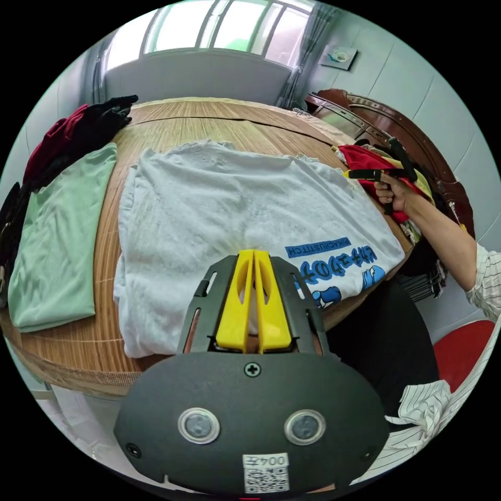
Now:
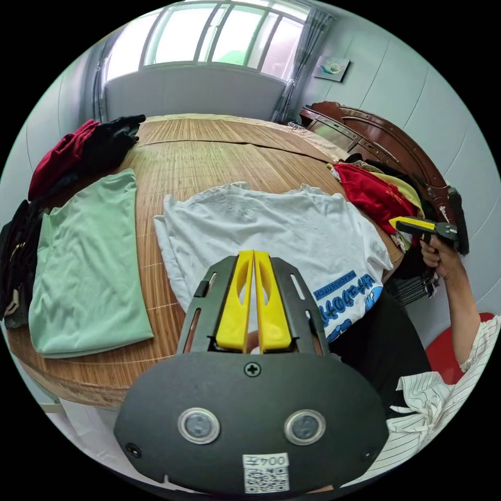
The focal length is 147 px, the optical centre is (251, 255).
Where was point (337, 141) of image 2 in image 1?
[345, 130]
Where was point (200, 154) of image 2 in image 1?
[190, 129]
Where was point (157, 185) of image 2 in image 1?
[137, 156]
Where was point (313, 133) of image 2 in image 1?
[319, 119]
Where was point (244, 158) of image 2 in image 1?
[238, 132]
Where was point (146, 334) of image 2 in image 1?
[87, 310]
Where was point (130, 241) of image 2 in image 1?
[95, 209]
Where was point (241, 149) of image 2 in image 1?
[237, 125]
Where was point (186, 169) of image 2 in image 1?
[170, 140]
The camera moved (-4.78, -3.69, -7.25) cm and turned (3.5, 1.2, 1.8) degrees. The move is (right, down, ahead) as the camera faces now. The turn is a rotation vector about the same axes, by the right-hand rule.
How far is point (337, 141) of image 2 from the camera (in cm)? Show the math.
In image 1: (345, 130)
Lens distortion: too large to triangulate
Depth by eye ≈ 127.9 cm
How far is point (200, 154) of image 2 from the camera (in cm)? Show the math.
In image 1: (190, 129)
Lens distortion: too large to triangulate
Depth by eye ≈ 50.5 cm
